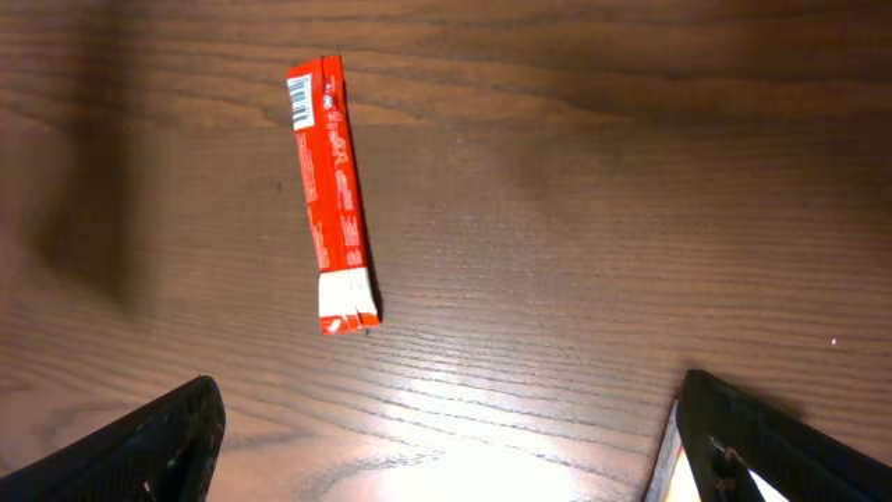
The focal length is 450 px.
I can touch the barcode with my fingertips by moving 84 mm to the left, 49 mm up and 204 mm forward.
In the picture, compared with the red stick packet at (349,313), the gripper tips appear lower.
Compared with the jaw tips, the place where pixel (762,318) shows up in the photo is higher.
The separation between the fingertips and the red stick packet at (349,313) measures 167 mm.
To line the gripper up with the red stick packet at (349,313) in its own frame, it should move 53 mm to the left and 67 mm down.
